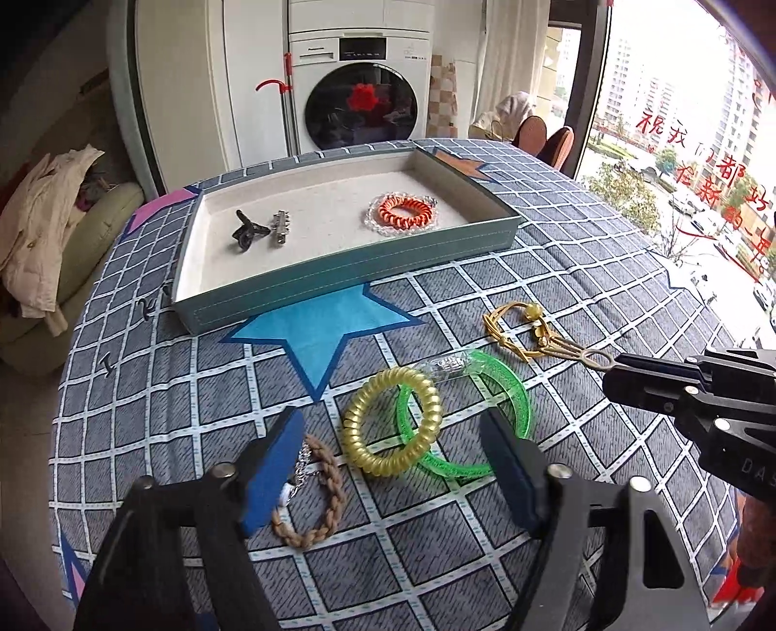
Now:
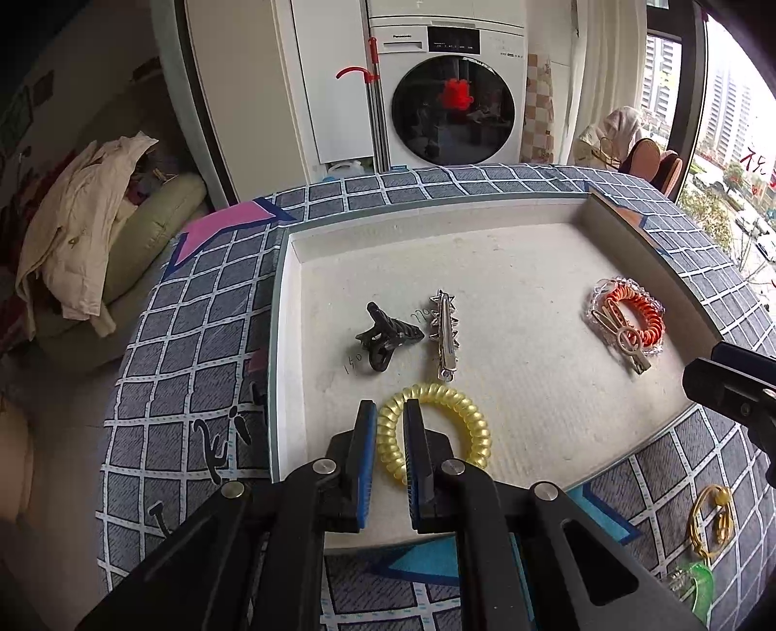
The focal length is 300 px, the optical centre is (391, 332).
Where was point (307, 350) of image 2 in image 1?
[208, 250]
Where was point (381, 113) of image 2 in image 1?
[295, 120]
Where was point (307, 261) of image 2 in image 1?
[214, 213]
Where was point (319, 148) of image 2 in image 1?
[242, 155]
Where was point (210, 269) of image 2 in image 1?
[153, 230]
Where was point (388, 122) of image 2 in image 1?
[301, 128]
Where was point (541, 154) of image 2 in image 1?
hidden
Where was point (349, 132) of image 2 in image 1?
[267, 140]
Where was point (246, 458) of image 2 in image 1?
[166, 304]
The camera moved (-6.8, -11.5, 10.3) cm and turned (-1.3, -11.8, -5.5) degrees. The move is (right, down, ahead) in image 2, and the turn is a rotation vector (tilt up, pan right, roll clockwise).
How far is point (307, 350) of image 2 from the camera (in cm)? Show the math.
In image 1: (208, 250)
Lens distortion: too large to triangulate
Depth by eye ≈ 18.0 cm
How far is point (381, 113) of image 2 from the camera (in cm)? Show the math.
In image 1: (295, 120)
Lens distortion: too large to triangulate
Depth by eye ≈ 80.3 cm
